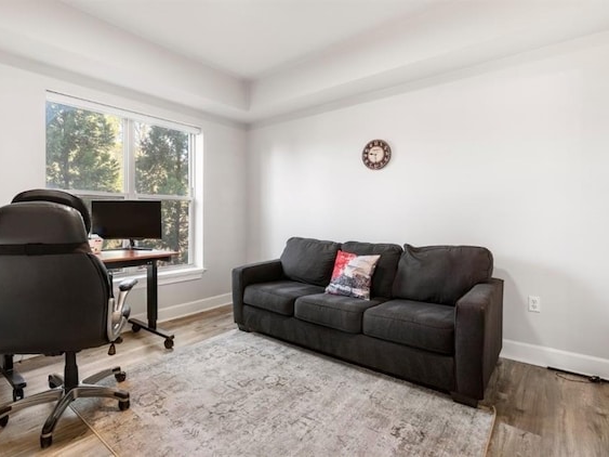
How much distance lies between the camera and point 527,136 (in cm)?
269

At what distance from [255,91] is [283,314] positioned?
253 cm

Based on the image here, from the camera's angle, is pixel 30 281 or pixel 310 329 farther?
pixel 310 329

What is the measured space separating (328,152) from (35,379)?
3210mm

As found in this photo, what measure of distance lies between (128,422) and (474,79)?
11.3 feet

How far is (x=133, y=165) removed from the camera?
11.2ft

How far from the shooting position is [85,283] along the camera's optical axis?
1637 mm

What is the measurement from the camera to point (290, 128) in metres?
4.10

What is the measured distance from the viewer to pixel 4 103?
8.14 ft

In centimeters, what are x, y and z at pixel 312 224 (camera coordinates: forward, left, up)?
(395, -8, 4)

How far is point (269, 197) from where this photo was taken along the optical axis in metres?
4.33

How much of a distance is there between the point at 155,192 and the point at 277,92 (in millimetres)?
1712

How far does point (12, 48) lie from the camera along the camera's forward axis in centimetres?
241

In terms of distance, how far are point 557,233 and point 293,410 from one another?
2.25m

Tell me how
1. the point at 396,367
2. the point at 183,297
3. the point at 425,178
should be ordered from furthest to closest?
the point at 183,297, the point at 425,178, the point at 396,367

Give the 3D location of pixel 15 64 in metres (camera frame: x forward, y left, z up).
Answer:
(2.53, 2.23, 1.26)

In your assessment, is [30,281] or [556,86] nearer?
[30,281]

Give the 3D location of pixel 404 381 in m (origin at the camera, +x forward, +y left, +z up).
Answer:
(2.36, -0.67, -1.04)

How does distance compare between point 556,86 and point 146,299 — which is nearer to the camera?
point 556,86

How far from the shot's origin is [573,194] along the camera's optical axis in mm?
2530

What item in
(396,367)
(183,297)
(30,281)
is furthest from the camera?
(183,297)

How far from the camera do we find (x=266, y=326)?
9.94 feet

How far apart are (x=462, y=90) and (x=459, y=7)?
25.6 inches
